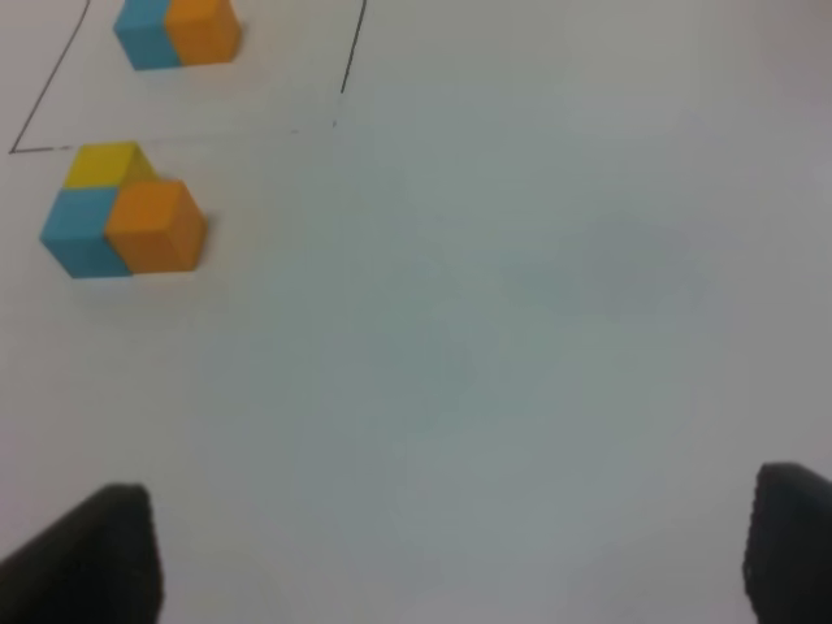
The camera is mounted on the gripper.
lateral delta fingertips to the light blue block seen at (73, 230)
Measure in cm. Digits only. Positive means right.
-20.0
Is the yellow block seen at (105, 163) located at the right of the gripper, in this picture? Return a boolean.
False
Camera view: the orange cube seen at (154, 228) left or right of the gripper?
left
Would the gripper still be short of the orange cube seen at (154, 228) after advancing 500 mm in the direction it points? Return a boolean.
False
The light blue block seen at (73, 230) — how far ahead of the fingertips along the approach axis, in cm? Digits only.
34.4
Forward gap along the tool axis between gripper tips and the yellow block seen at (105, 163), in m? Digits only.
0.392
